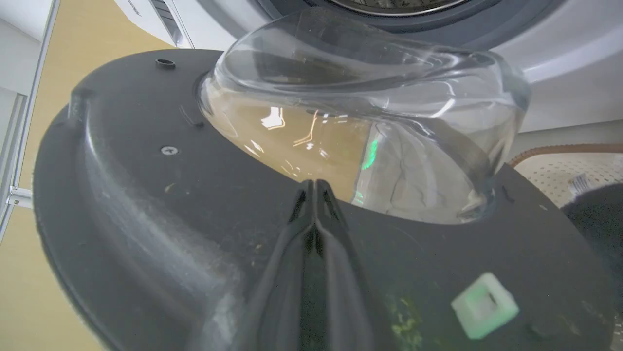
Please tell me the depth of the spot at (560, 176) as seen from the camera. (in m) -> The spot at (560, 176) has a depth from the camera of 0.355 m.
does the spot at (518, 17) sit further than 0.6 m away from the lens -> No.
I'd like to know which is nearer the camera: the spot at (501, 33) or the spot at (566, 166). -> Between the spot at (501, 33) and the spot at (566, 166), the lens is nearest to the spot at (501, 33).
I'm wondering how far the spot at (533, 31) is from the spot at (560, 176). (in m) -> The spot at (560, 176) and the spot at (533, 31) are 0.235 m apart.
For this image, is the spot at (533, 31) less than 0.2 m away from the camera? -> No.
